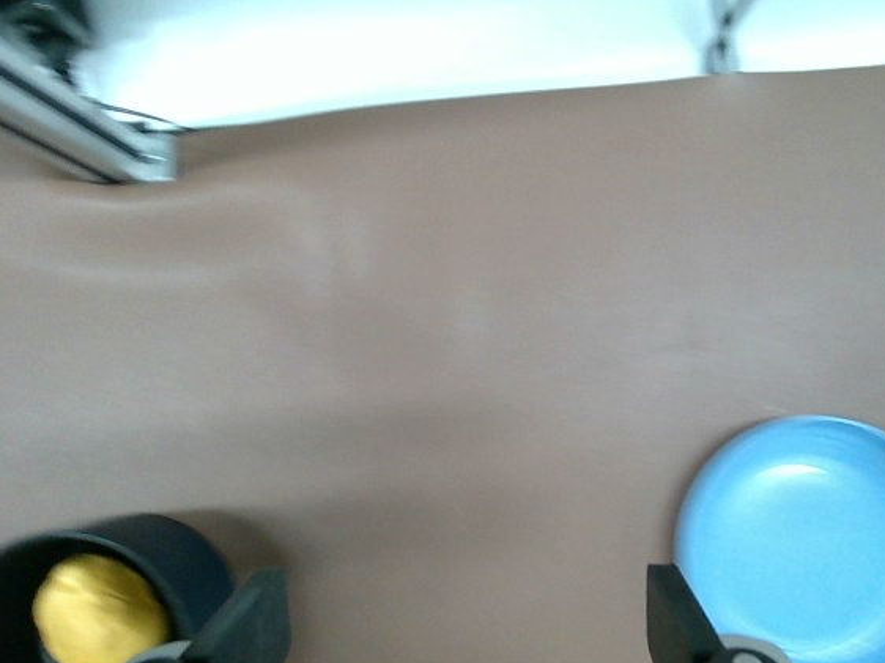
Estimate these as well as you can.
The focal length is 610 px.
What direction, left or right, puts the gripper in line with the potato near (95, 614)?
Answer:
Left for the potato near (95, 614).
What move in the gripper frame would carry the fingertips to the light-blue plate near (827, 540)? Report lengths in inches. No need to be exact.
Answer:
Move 10 in to the right, 4 in down and 11 in forward.
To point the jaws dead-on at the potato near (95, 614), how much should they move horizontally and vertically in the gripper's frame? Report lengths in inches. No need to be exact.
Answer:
The sideways and vertical offset from the gripper's axis to the potato near (95, 614) is 11 in to the left and 6 in down.
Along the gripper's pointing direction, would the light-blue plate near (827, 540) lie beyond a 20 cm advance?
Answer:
Yes
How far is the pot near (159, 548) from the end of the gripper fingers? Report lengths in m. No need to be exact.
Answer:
The pot near (159, 548) is 0.34 m away.
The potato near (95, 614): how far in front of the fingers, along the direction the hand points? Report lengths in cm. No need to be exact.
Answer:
Close to 23 cm.
